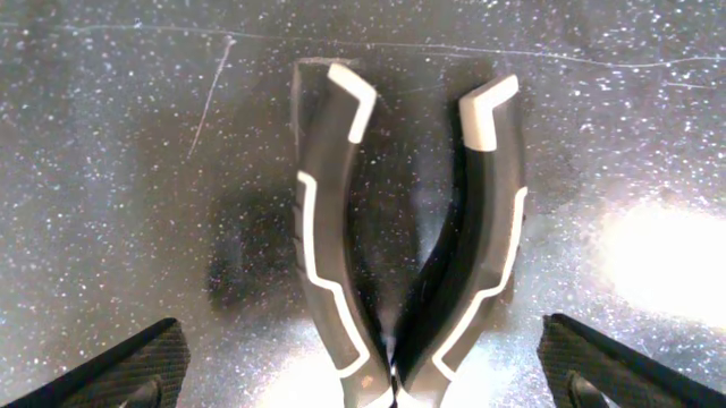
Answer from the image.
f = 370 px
What is the distance that the fingertips are from the pliers? In cm, please.
The gap is 2.2cm.

